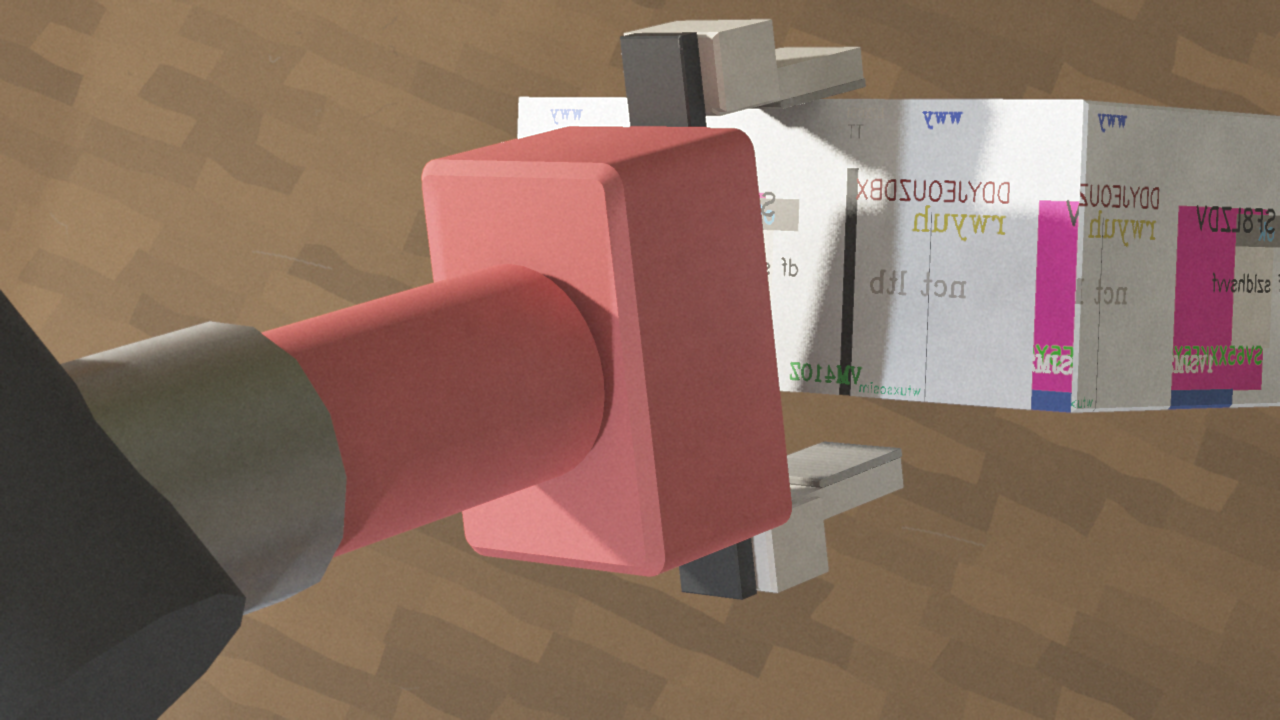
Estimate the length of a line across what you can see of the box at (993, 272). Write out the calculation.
True span: about 6.5 cm
Edge pixels: (993, 100), (993, 406)
Span in pixels = 406 - 100 = 306 px
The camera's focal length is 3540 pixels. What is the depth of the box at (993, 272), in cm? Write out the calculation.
Depth = focal length * true span / span in pixels = 3540 * 6.5 / 306 = 75.2 cm
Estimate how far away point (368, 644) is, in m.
1.72
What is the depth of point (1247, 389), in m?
0.78
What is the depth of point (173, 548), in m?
0.60
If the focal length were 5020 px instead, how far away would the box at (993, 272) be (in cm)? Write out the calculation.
Depth = focal length * true span / span in pixels = 5020 * 6.5 / 306 = 106.6 cm
